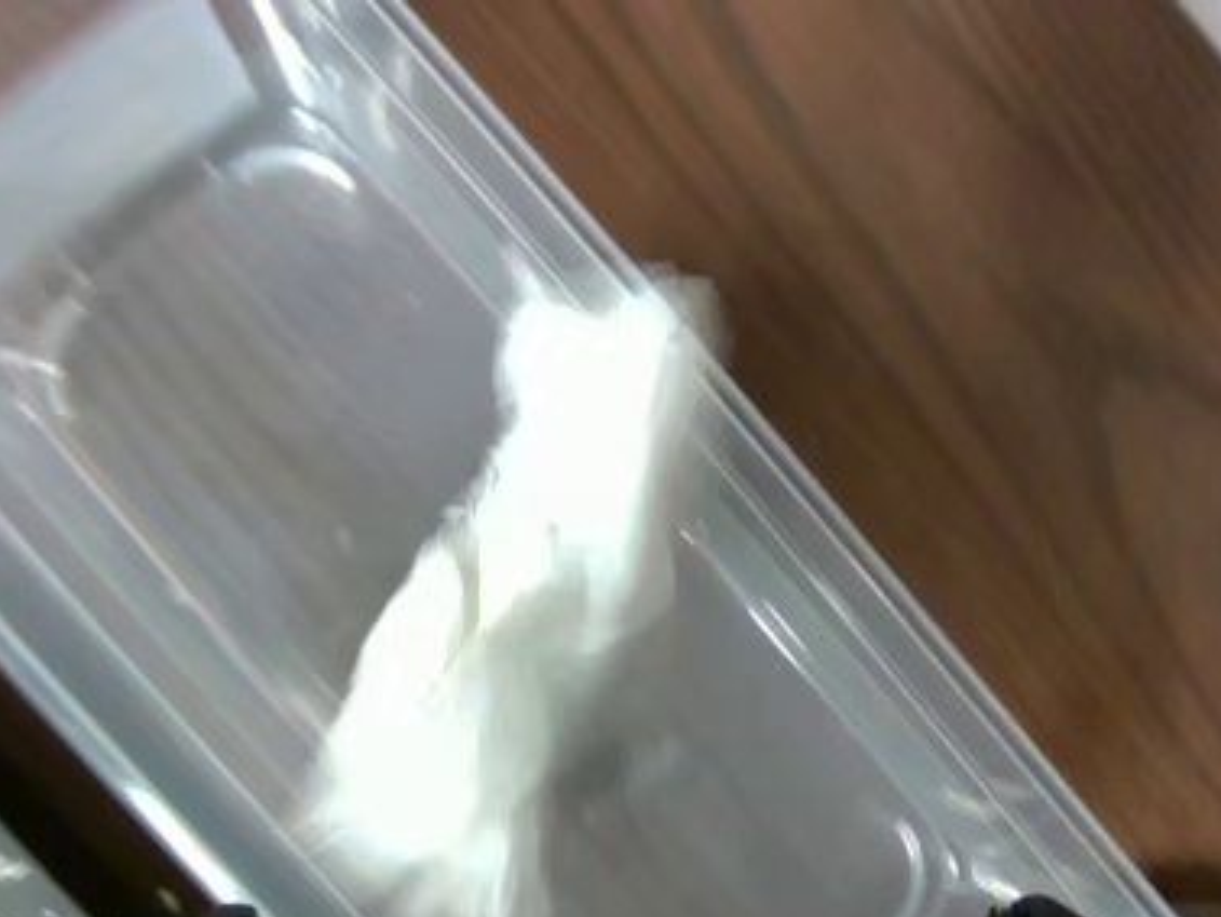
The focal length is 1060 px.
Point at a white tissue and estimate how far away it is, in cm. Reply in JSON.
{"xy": [532, 594], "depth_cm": 28.8}
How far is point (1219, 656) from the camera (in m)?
0.321
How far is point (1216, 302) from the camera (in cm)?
32.4
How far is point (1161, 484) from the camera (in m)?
0.321
